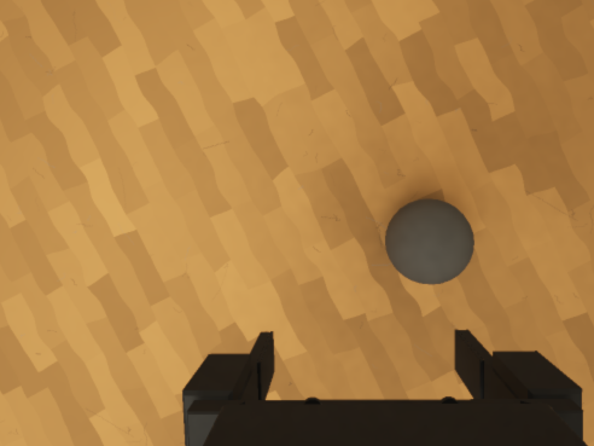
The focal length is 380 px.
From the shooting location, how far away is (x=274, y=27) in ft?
0.90

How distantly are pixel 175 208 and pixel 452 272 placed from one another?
20.2 cm

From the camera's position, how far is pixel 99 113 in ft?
0.96

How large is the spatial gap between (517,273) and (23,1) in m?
0.42

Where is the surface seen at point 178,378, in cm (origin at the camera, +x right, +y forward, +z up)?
(-9.2, 30.7, -12.1)

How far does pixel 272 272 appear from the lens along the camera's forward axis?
29.1cm

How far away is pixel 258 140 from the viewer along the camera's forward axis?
0.927 ft

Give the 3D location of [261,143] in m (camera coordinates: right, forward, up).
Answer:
(-0.026, 0.282, 0.060)

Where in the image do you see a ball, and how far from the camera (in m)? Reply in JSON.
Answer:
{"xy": [429, 241], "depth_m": 0.222}

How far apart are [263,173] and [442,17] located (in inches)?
6.72

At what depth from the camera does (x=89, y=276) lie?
1.004 feet

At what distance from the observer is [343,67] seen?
0.27m

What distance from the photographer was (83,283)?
1.007 feet

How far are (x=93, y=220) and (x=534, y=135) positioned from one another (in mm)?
335

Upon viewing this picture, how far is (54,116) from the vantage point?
297 mm
